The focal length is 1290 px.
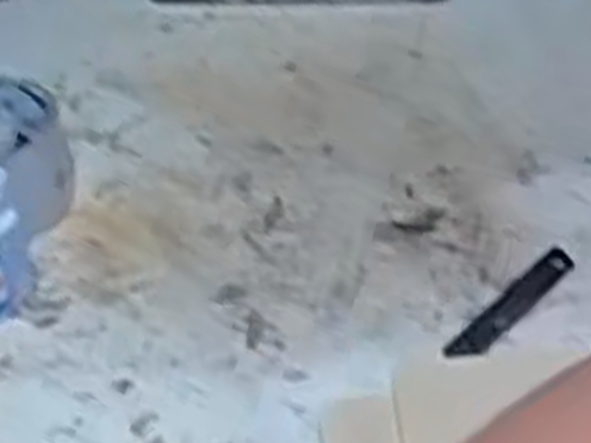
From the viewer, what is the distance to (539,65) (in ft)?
2.626

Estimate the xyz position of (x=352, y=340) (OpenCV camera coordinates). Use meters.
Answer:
(0.026, 0.055, 0.602)

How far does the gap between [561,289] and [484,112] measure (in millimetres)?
161

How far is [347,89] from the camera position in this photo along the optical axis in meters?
0.784

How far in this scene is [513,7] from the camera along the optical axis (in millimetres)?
847

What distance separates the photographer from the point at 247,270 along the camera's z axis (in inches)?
25.81

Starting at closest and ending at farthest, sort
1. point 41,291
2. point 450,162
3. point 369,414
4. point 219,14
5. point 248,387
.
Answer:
point 369,414
point 248,387
point 41,291
point 450,162
point 219,14

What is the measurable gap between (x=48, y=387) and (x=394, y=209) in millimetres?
207

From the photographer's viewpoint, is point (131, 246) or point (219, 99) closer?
point (131, 246)

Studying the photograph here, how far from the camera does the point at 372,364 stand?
1.904ft

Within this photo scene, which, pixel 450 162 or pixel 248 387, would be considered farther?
pixel 450 162

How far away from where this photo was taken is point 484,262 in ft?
2.119

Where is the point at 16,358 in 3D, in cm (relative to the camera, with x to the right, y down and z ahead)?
(-13.3, 6.6, 61.2)

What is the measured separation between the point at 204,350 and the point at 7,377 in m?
0.093

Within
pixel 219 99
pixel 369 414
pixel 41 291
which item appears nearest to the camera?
pixel 369 414

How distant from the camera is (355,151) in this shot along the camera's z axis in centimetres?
74.0

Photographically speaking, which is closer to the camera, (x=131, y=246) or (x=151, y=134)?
(x=131, y=246)

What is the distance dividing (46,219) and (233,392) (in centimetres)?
17.6

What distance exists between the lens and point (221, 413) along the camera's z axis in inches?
22.66

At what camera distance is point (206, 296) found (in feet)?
2.123

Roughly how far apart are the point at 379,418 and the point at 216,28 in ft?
1.383

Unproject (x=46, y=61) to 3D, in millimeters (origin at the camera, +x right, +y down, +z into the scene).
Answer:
(-162, -104, 829)

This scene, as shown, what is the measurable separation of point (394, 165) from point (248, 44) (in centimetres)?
17.0
